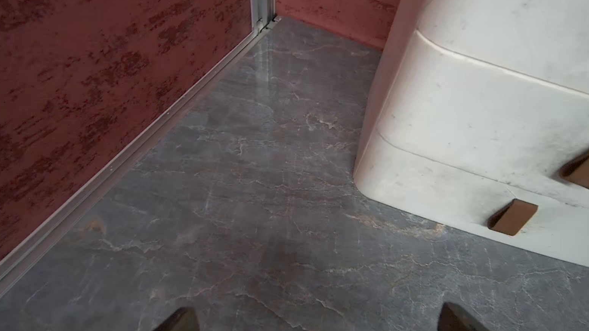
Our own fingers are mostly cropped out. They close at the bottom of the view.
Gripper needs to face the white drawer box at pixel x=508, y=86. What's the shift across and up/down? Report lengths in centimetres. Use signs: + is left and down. (-10.9, -6.4)
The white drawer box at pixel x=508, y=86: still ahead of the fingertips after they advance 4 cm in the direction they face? yes
